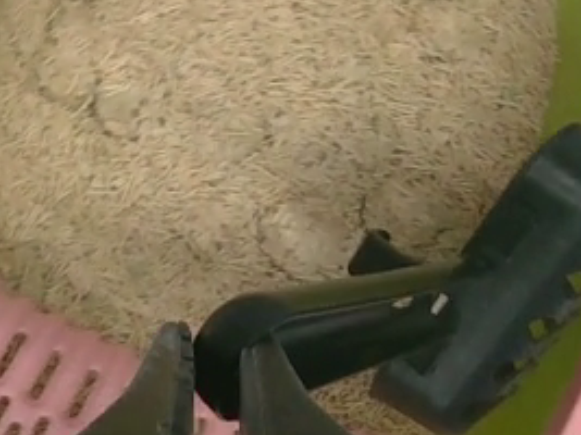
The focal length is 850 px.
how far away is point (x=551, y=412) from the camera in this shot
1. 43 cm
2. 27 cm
2
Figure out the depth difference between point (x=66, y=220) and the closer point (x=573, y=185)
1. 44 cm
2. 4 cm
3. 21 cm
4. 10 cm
4
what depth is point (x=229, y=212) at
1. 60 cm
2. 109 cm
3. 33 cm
3
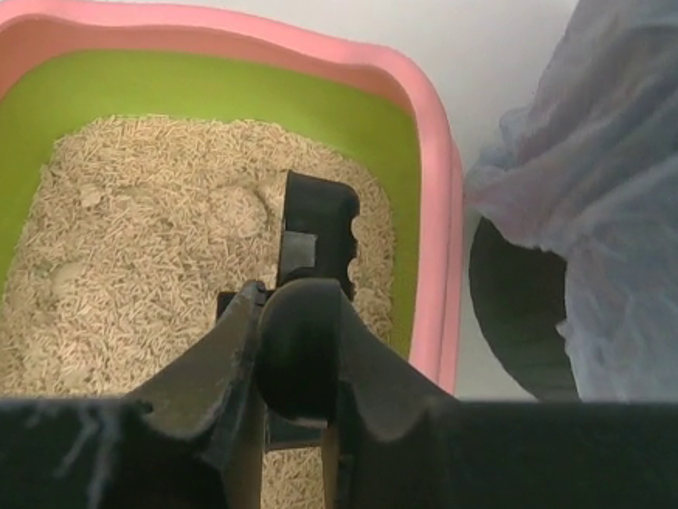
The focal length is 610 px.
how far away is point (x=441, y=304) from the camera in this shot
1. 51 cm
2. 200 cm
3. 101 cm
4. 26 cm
4
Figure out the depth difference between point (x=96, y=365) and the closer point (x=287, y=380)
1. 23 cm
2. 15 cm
1
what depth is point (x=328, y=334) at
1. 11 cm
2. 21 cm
1
